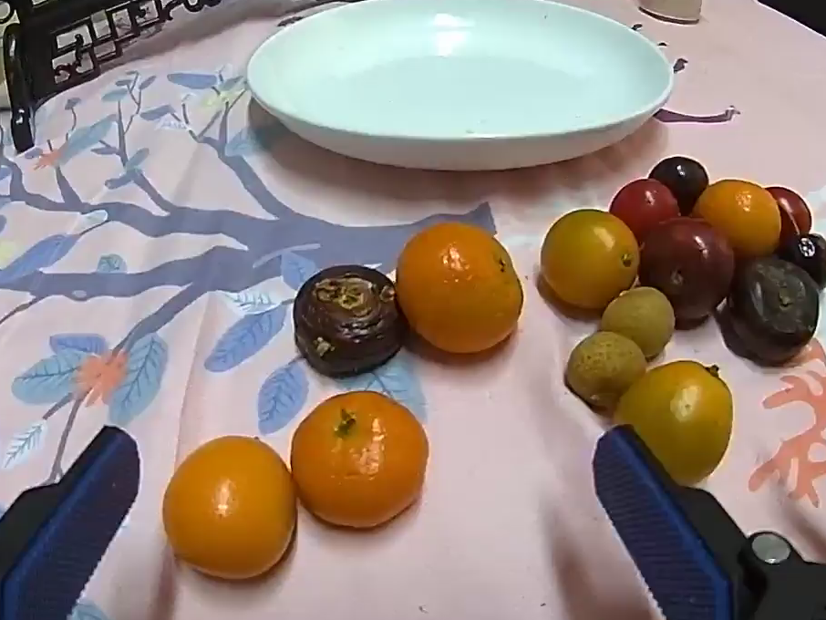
Seen from the camera, does the orange fruit at x=361, y=449 appear farther or closer than the white plate at x=432, y=79?
closer
Relative to the dark fruit at x=685, y=256, is the orange fruit at x=361, y=449 on the left or the right in the image?
left
Please say whether the orange fruit at x=361, y=449 is too wide for gripper fingers that open to 8 centimetres. True or false?
false
Toward which side of the frame must the white plate at x=432, y=79 be moved to get to the dark fruit at x=685, y=256? Say left or right.
right
The white plate at x=432, y=79 is the target. Does the dark fruit at x=685, y=256 need to go farther from the camera or closer to it to reach it? Answer with one word.
farther
